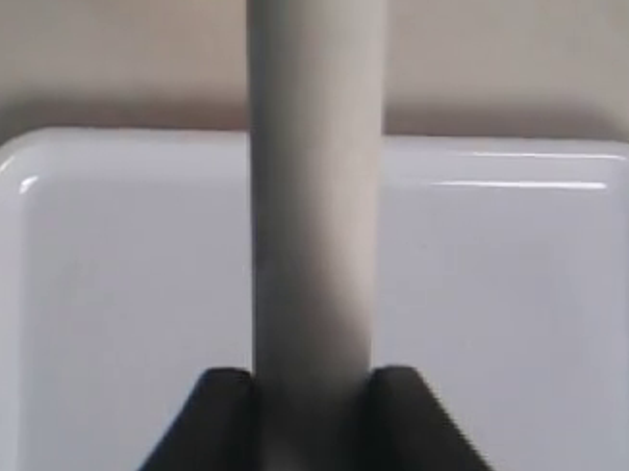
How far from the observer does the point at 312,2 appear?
97 millimetres

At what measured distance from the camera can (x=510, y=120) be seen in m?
0.35

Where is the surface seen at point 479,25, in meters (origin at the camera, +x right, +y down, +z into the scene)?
(0.062, -0.078, 0.351)

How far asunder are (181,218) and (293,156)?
245mm

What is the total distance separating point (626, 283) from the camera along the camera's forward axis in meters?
0.36

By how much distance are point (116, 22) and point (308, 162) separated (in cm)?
25.7

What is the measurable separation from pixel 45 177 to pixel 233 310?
3.26 inches

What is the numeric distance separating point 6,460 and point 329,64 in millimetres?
284

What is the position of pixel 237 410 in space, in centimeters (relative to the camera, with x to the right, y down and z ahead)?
(-0.8, 1.9, 10.3)

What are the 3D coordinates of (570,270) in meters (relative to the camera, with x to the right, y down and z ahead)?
(0.095, 0.013, 0.355)

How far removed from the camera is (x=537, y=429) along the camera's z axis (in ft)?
1.17

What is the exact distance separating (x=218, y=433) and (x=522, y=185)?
0.27m

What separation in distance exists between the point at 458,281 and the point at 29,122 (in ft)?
0.55

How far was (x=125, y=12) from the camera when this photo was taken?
0.34 m

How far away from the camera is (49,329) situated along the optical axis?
0.34m

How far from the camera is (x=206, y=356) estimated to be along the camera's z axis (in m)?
0.35

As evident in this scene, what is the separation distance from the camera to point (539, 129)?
0.35 metres

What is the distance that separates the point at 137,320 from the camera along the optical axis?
0.34m
